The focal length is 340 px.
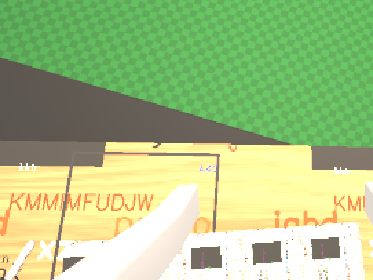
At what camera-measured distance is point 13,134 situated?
371 millimetres

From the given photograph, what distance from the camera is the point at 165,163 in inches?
13.34

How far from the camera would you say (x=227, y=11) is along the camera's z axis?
41.61 inches

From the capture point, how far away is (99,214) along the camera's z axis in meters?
0.343

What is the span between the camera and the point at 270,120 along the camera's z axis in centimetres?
98.0

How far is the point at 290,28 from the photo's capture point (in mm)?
1008
